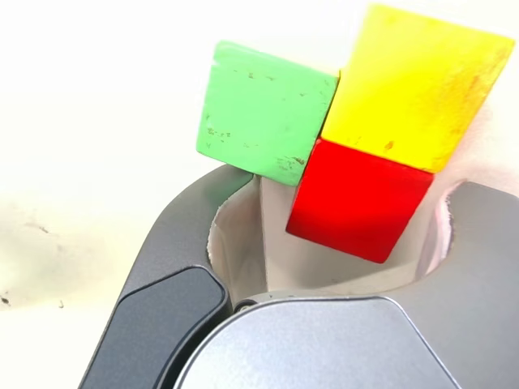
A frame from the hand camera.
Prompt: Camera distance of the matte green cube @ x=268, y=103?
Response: ~10 cm.

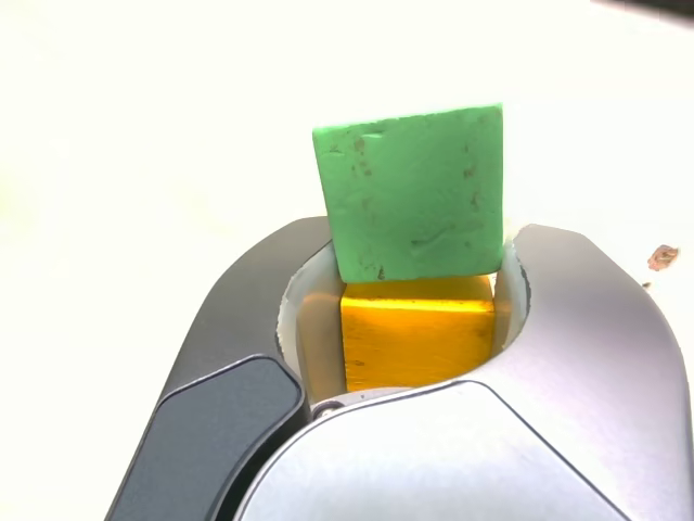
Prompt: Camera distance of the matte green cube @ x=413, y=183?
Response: ~9 cm.

